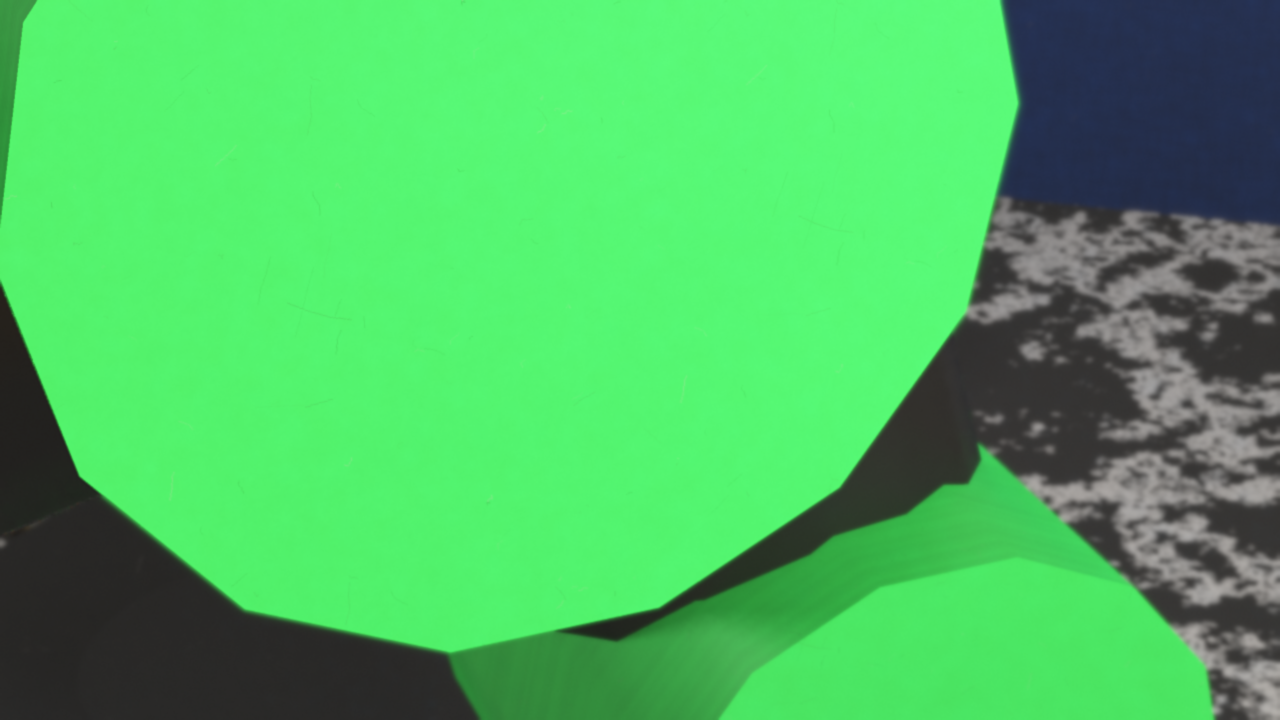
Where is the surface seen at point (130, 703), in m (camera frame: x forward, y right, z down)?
(0.768, -0.143, 0.097)

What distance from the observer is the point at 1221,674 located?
0.772 metres

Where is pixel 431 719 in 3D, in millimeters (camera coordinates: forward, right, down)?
(755, -58, 100)

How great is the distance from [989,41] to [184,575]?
591 mm

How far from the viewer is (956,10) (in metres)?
0.272

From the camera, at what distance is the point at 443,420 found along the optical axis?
270 millimetres

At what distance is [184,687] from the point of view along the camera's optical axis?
0.774 meters

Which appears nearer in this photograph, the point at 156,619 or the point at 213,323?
the point at 213,323

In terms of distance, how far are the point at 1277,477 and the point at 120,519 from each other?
36.6 centimetres

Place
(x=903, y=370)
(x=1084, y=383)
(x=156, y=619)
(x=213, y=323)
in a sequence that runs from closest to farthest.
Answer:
(x=213, y=323)
(x=903, y=370)
(x=156, y=619)
(x=1084, y=383)

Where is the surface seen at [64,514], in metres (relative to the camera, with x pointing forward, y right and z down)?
(0.843, -0.178, 0.048)

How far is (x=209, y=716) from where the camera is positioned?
761 mm

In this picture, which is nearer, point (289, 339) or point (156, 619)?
point (289, 339)

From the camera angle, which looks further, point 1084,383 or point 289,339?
point 1084,383

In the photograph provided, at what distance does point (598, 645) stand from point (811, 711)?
0.141 ft

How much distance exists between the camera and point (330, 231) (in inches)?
10.11

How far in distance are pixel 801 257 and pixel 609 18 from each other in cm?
3.5

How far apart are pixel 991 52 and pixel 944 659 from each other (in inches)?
6.40

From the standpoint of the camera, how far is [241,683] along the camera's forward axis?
775mm

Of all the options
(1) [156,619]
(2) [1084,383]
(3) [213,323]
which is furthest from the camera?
(2) [1084,383]

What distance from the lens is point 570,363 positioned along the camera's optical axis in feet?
0.893

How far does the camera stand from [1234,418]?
91.1 centimetres
